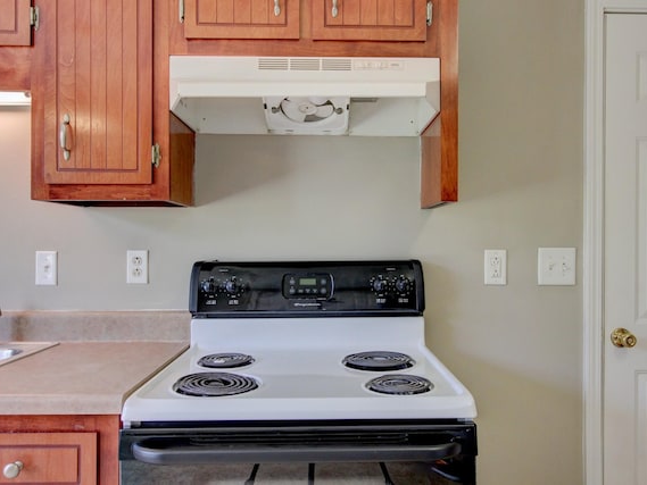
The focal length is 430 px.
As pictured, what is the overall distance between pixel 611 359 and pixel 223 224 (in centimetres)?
143

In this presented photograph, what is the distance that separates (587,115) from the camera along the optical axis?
4.88ft

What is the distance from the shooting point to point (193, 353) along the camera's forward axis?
1359 mm

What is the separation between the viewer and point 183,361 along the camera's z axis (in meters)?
1.28

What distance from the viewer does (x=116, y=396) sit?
96 centimetres

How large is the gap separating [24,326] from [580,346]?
1931mm

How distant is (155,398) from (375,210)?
0.91 metres

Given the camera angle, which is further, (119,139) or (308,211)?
(308,211)

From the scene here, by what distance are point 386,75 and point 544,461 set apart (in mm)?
1408

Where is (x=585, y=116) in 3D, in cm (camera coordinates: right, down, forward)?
(92, -44, 150)

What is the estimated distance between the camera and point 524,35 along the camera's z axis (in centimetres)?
150

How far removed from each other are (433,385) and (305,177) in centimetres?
82

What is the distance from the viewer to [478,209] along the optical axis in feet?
4.95

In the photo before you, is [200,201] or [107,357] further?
[200,201]

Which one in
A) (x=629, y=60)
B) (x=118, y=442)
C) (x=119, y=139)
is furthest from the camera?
(x=629, y=60)

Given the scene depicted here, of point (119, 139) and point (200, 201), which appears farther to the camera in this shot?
point (200, 201)

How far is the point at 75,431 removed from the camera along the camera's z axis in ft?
3.17

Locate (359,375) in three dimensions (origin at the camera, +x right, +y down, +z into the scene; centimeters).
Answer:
(10, 35, 114)

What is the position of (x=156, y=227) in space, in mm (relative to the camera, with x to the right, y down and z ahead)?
(-586, -52, 1511)

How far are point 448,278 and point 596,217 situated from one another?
21.5 inches

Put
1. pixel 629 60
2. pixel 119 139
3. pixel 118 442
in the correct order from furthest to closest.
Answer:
1. pixel 629 60
2. pixel 119 139
3. pixel 118 442

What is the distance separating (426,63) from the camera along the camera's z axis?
115 cm

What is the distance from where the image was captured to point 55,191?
1237 millimetres
